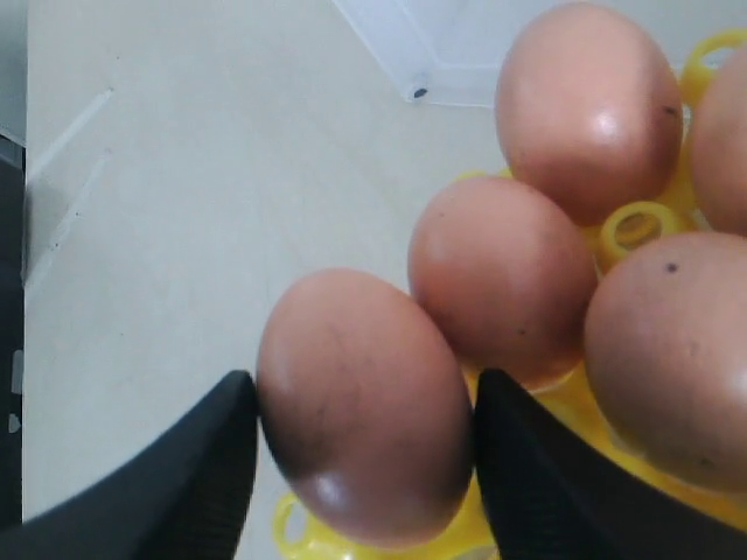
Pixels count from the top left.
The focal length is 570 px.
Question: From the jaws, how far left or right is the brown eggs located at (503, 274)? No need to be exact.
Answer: From here, 0.03 m to the right.

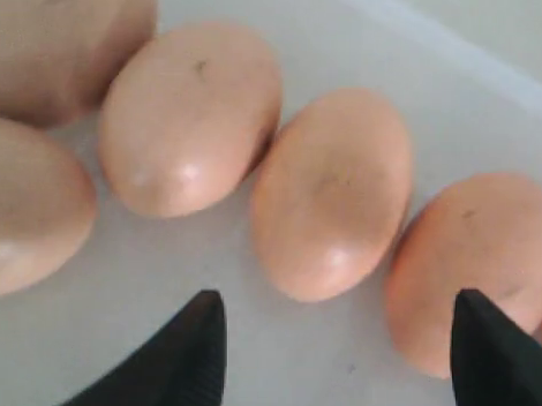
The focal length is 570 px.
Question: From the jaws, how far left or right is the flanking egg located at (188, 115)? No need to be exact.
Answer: From here, 0.04 m to the left.

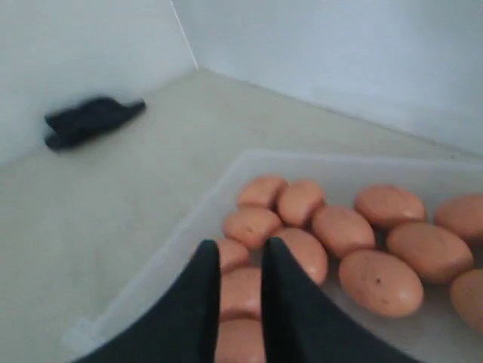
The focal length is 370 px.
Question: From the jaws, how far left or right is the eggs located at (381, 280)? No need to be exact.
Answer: From here, 0.10 m to the right.

